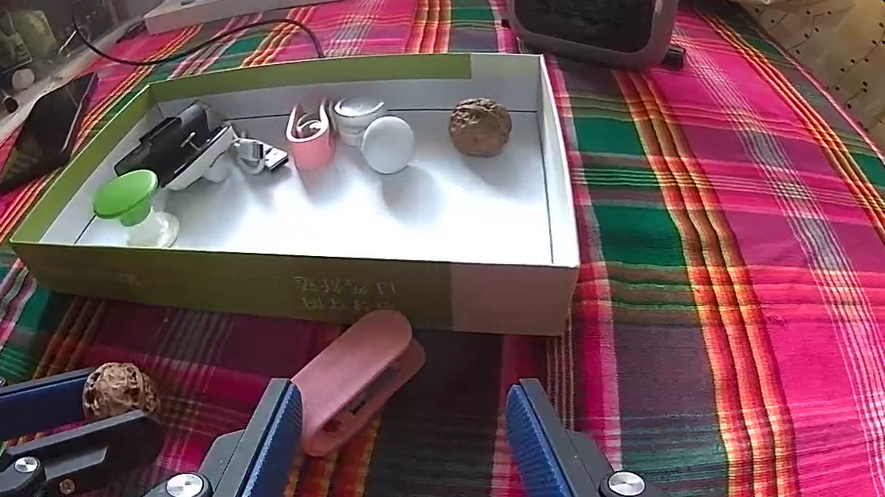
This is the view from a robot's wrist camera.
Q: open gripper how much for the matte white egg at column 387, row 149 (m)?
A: 0.026 m
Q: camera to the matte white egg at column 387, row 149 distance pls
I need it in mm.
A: 215 mm
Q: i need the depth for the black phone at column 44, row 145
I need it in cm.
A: 30.1 cm
